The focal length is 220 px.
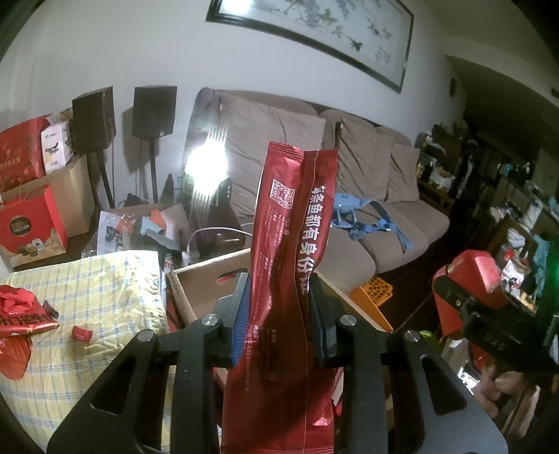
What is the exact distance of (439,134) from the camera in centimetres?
198.4

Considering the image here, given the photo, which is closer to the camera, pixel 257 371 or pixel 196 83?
pixel 257 371

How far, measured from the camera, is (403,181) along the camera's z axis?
1425 mm

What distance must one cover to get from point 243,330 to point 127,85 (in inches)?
43.57

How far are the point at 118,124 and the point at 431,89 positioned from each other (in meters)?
2.892

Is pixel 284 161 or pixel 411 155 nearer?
pixel 284 161

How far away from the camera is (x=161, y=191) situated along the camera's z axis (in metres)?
1.020

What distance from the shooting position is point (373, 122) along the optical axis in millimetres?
1419

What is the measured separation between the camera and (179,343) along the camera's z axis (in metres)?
0.067

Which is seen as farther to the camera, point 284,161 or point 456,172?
point 456,172

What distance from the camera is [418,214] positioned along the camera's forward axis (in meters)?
1.334

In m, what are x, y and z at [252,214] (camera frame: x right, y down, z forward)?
(-0.104, -0.040, 0.860)

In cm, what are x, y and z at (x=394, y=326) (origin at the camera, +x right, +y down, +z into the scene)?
(63.2, 55.2, 95.0)

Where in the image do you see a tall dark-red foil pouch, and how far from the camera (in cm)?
(287,279), 11.2 cm

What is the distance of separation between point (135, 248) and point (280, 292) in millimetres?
642

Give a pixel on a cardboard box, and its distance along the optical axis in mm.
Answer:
[206,286], 377 mm

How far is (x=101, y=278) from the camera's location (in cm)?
28.5

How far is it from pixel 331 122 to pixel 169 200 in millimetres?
951

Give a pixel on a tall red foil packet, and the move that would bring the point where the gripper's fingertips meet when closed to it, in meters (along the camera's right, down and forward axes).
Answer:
(290, 251), offset (0.007, -0.020, -0.013)

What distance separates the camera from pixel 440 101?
1.830m
